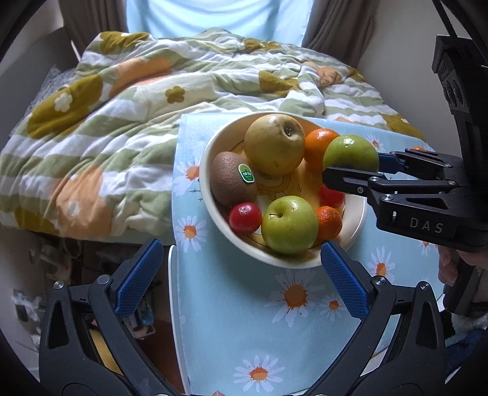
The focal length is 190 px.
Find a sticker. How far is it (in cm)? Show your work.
Location: (246, 175)
Endpoints: (241, 163), (250, 182)
Size in pixels = sqrt((250 - 241)^2 + (182 - 163)^2) = 21 px
Actual size ≈ 2.1 cm
Depth = focal length * actual size / size in pixels = 190 * 2.1 / 21 = 19.0 cm
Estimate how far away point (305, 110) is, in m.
0.48
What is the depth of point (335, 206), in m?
0.20
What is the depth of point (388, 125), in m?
0.56
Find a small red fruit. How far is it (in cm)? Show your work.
Location: (244, 216)
Endpoints: (228, 218), (261, 218)
Size in pixels = 261 - 228 = 33 px
Actual size ≈ 2.9 cm
Depth = focal length * actual size / size in pixels = 190 * 2.9 / 33 = 16.7 cm
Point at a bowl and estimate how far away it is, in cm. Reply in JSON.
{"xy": [302, 183], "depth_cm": 22.4}
